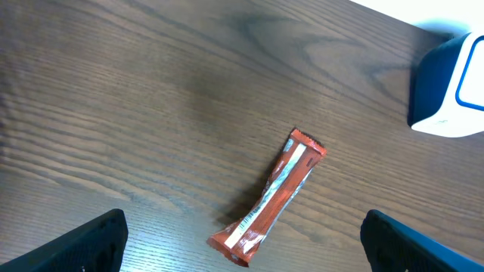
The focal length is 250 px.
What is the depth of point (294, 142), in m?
0.311
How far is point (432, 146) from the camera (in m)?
0.361
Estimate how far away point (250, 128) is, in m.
0.312
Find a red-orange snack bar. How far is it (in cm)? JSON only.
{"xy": [237, 241], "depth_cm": 25.7}
